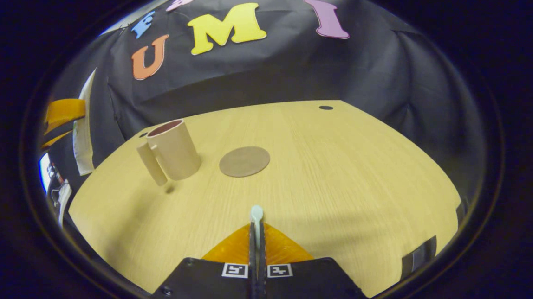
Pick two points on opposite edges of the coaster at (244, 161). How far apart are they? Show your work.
True span: about 9.4 cm
Opposite edges: (219, 167), (269, 156)
Span in the image = sqrt((269 - 219)^2 + (167 - 156)^2) = 51 px
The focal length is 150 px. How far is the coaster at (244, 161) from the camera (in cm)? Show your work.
Distance = focal length * true span / span in the image = 150 * 9.4 / 51 = 27.6 cm
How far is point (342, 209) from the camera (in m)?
0.148
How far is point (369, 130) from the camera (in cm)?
31.3
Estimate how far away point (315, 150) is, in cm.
26.9
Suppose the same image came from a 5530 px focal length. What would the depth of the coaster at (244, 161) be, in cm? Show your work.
Distance = focal length * true span / span in the image = 5530 * 9.4 / 51 = 1019.3 cm
